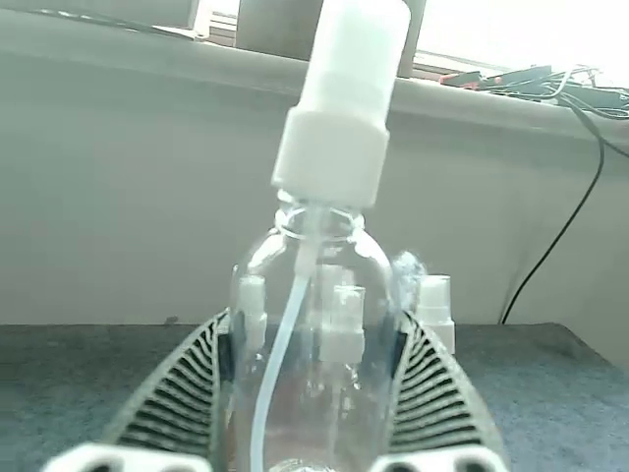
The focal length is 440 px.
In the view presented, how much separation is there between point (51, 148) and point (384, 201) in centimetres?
31.2

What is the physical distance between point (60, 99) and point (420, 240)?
1.208 ft

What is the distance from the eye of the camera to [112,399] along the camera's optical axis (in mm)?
330

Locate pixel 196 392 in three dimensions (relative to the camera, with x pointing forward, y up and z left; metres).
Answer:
(0.094, -0.033, 0.027)

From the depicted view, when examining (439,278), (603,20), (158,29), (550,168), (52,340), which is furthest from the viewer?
(603,20)

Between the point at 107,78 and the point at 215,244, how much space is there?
0.171m

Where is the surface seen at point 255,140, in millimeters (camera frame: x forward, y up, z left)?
(416, 91, 67)

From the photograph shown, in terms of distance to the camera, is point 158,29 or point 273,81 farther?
point 273,81

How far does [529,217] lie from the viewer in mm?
522

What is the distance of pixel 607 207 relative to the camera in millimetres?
544

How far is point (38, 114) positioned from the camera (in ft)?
1.202

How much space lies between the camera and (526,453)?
1.088ft

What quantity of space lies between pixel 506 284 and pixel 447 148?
0.193 m

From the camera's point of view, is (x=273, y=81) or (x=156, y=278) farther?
(x=156, y=278)

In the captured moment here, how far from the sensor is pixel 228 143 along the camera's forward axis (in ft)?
1.351

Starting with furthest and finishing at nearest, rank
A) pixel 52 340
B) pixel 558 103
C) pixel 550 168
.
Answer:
pixel 550 168
pixel 558 103
pixel 52 340

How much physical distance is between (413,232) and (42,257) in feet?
1.195

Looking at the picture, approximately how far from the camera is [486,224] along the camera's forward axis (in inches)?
20.09

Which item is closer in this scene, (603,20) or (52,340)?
(52,340)

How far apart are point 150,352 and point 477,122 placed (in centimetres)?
39.0

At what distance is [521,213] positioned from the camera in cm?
51.8

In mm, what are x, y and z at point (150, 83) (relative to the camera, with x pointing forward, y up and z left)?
(379, 131, 149)

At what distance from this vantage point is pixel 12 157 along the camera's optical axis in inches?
14.66
